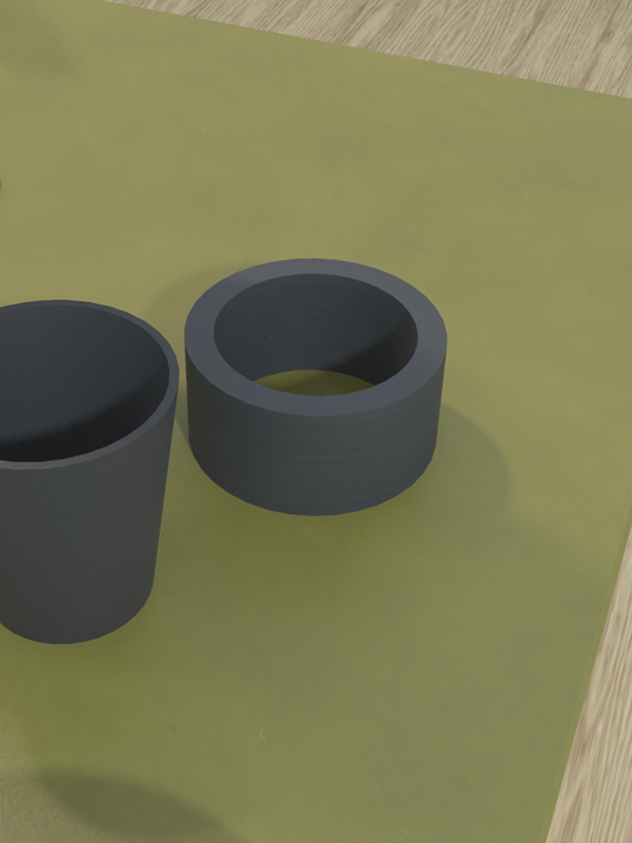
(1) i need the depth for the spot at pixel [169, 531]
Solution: About 0.484 m.
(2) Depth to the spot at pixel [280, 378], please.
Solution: About 0.554 m.
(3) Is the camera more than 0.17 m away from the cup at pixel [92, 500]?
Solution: Yes.
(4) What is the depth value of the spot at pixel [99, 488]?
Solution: About 0.391 m.
